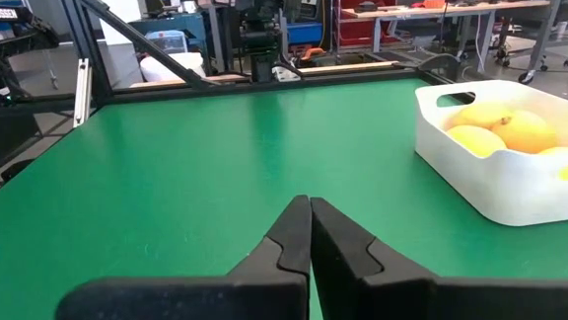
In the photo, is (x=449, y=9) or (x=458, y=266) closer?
(x=458, y=266)

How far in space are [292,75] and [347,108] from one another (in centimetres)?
20.0

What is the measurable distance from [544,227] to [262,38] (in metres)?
0.559

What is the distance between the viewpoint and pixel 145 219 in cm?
33.9

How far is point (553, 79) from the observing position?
3121mm

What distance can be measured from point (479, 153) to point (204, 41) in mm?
2606

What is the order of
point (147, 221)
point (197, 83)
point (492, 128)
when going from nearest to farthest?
point (147, 221)
point (492, 128)
point (197, 83)

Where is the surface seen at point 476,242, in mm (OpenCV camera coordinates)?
(173, 74, 287)

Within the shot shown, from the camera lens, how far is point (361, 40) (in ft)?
11.644

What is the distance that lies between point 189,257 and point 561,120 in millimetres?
418

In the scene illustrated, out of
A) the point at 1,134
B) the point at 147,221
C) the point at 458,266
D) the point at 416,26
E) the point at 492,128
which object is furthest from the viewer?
the point at 416,26

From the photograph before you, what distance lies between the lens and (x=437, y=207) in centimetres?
33.3

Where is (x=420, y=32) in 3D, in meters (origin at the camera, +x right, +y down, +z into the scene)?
(1.410, -1.320, 3.274)

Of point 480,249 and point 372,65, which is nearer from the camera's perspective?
point 480,249

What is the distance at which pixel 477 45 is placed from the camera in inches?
133.50

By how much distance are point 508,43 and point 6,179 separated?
453.2 cm

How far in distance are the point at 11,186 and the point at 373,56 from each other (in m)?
2.458

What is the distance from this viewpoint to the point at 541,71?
10.953 feet

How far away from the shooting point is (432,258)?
0.899 ft

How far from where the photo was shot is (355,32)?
3515mm

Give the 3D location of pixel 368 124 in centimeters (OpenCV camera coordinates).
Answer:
(13.8, -5.8, 52.6)

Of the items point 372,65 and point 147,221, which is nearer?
point 147,221

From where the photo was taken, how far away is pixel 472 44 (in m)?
3.493
